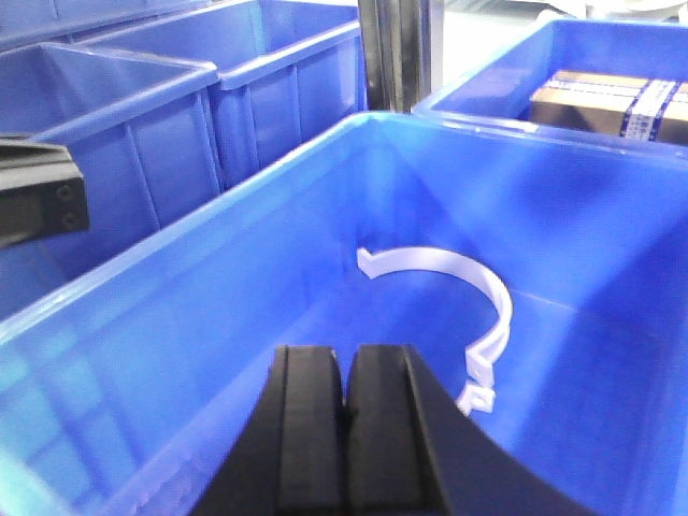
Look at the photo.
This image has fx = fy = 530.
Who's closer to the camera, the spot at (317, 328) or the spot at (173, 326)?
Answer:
the spot at (173, 326)
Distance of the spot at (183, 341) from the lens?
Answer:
0.38m
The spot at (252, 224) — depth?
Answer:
0.41m
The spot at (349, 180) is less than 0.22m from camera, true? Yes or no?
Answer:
no
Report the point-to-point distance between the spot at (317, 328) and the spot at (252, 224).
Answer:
0.14m
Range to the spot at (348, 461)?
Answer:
0.08m
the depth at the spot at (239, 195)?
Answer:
0.39m
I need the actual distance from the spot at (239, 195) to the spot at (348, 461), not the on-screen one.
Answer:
0.33m
